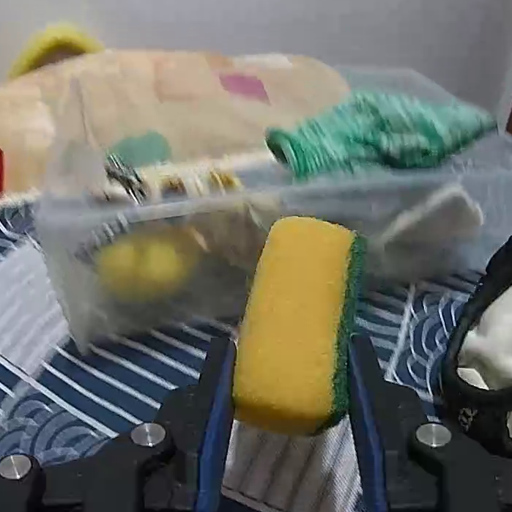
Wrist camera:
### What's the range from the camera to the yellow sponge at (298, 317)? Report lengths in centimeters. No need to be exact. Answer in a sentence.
Seen from the camera, the yellow sponge at (298, 317) lies at a depth of 12 centimeters.

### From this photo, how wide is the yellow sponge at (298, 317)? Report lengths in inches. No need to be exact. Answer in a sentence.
The span of the yellow sponge at (298, 317) from edge to edge is 1 inch.

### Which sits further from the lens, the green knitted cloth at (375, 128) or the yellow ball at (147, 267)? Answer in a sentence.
In this photo, of the yellow ball at (147, 267) and the green knitted cloth at (375, 128), the more distant one is the green knitted cloth.

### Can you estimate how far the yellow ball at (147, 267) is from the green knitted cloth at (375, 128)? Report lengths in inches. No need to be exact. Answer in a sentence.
Measured point to point, the green knitted cloth at (375, 128) and the yellow ball at (147, 267) are 5 inches apart.

